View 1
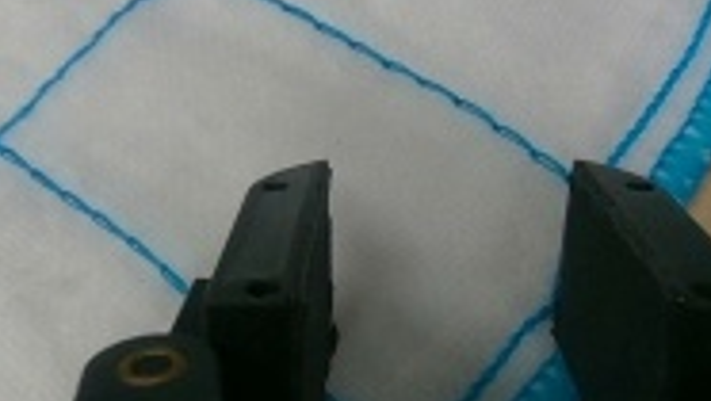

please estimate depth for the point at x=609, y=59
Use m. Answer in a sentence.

From where the picture was taken, the point at x=609, y=59 is about 0.133 m away.

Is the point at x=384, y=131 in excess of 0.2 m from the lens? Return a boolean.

False

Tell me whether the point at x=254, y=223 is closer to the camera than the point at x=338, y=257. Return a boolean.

True

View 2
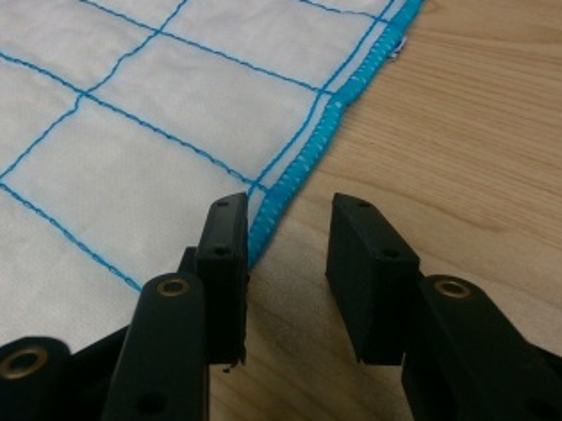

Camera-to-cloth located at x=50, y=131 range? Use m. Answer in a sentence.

The distance from the camera to the cloth located at x=50, y=131 is 0.141 m.

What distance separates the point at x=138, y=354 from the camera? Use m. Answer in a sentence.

The distance between the camera and the point at x=138, y=354 comes out to 0.052 m.

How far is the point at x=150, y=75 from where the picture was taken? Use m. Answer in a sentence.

In camera coordinates, the point at x=150, y=75 has a depth of 0.153 m.

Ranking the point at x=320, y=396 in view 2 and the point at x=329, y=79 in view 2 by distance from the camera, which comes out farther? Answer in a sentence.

Depth comparison of the point at x=320, y=396 in view 2 and the point at x=329, y=79 in view 2: the farther is the point at x=329, y=79 in view 2.

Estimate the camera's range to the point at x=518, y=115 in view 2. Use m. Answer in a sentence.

The point at x=518, y=115 in view 2 appears at a camera distance of 0.140 m.

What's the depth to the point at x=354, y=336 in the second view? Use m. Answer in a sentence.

From where the picture was taken, the point at x=354, y=336 in the second view is about 0.082 m away.

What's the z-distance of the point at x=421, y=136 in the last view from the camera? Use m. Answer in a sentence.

The picture puts the point at x=421, y=136 in the last view at a depth of 0.136 m.

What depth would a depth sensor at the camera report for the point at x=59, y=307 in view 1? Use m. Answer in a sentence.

The z-distance from the camera to the point at x=59, y=307 in view 1 is 0.118 m.

